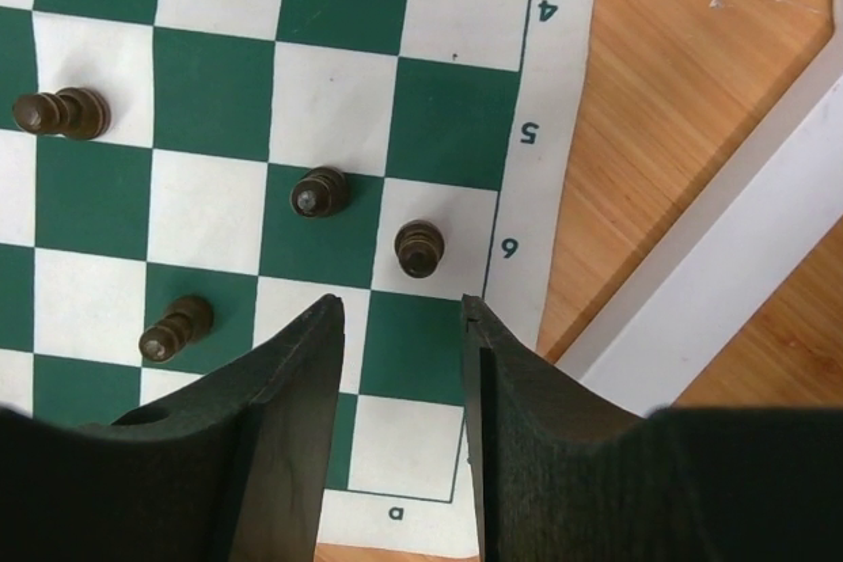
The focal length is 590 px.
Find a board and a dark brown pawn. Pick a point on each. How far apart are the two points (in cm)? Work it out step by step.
Board: at (354, 40), depth ≈ 17.6 cm
Dark brown pawn: at (67, 113), depth ≈ 16.4 cm
Difference across the image ≈ 8.4 cm
Depth difference = 17.6 - 16.4 = 1.2 cm
Distance = √(difference across the image² + depth difference²) = √(8.4² + 1.2²) = 8.5 cm
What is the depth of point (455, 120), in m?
0.181
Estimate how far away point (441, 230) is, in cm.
18.7
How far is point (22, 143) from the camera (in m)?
0.183
